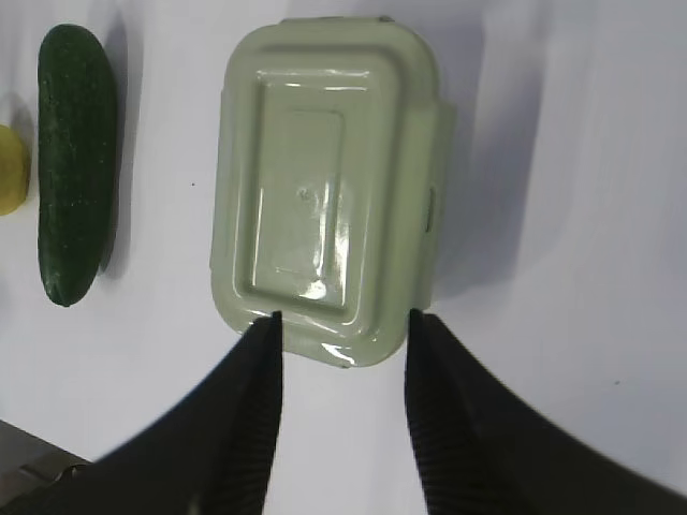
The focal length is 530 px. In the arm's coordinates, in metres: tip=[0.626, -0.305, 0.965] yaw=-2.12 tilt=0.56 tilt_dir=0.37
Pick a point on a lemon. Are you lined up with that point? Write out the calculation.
Lemon: pixel (13, 150)
Spot straight below the gripper: (471, 262)
Gap right in the picture ≈ -0.317 m
Gap up in the picture ≈ 0.062 m
Picture right, in the arm's axes = (cos(yaw), sin(yaw)) = (cos(-2.12), sin(-2.12)) = (-0.522, -0.853)
Picture up, in the arm's axes = (-sin(yaw), cos(yaw)) = (0.853, -0.522)
Move = gap right * picture right + gap up * picture up = -0.317 * (-0.522, -0.853) + 0.062 * (0.853, -0.522) = (0.218, 0.238) m
Target = tip + move = (0.626, -0.305) + (0.218, 0.238) = (0.844, -0.067) m
Distance to move = sqrt(0.218^2 + 0.238^2) = 0.323 m
Lined up (within 0.02 m)? 0.323 >= 0.02, so no
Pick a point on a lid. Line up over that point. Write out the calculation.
Lid: pixel (335, 131)
Spot straight below the gripper: (471, 262)
Gap right in the picture ≈ -0.042 m
Gap up in the picture ≈ 0.059 m
Picture right, in the arm's axes = (cos(yaw), sin(yaw)) = (cos(-2.12), sin(-2.12)) = (-0.522, -0.853)
Picture up, in the arm's axes = (-sin(yaw), cos(yaw)) = (0.853, -0.522)
Move = gap right * picture right + gap up * picture up = -0.042 * (-0.522, -0.853) + 0.059 * (0.853, -0.522) = (0.072, 0.005) m
Target = tip + move = (0.626, -0.305) + (0.072, 0.005) = (0.698, -0.300) m
Distance to move = sqrt(0.072^2 + 0.005^2) = 0.072 m
Lined up before the move (within 0.02 m)? 0.072 >= 0.02, so no
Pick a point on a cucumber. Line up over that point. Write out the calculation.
Cucumber: pixel (77, 88)
Spot straight below the gripper: (471, 262)
Gap right in the picture ≈ -0.226 m
Gap up in the picture ≈ 0.094 m
Picture right, in the arm's axes = (cos(yaw), sin(yaw)) = (cos(-2.12), sin(-2.12)) = (-0.522, -0.853)
Picture up, in the arm's axes = (-sin(yaw), cos(yaw)) = (0.853, -0.522)
Move = gap right * picture right + gap up * picture up = -0.226 * (-0.522, -0.853) + 0.094 * (0.853, -0.522) = (0.198, 0.144) m
Target = tip + move = (0.626, -0.305) + (0.198, 0.144) = (0.824, -0.161) m
Distance to move = sqrt(0.198^2 + 0.144^2) = 0.245 m
Lined up before the move (within 0.02 m)? 0.245 >= 0.02, so no
